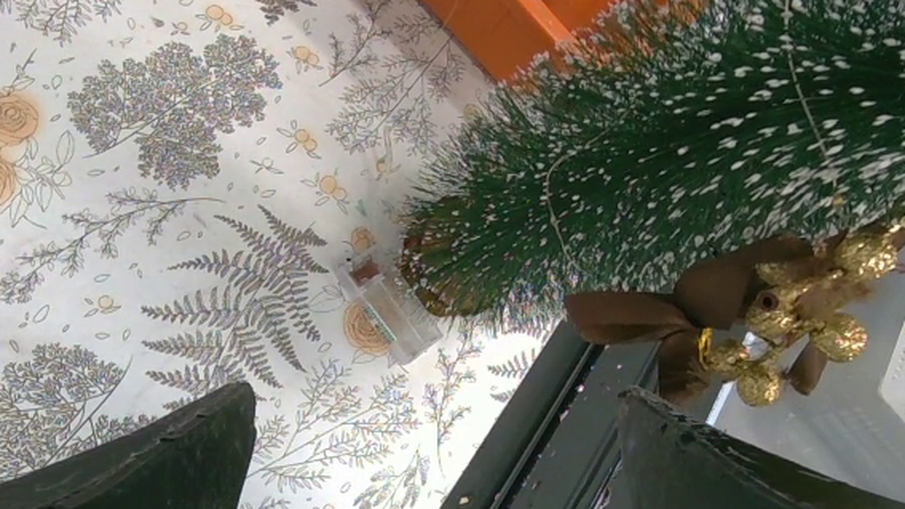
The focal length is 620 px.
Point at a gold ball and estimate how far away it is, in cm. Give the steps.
Location: (840, 339)
Opposite edges: (825, 355), (857, 323)
Size in the image = sqrt((857 - 825)**2 + (355 - 323)**2) = 45 px
Real size ~ 1.3 cm
Depth = focal length * real size / size in the image = 620 * 1.3 / 45 = 17.9 cm
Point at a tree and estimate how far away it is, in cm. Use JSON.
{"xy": [762, 102], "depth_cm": 15.0}
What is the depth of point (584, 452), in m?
0.473
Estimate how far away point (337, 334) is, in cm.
40.7
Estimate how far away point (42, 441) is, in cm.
32.8
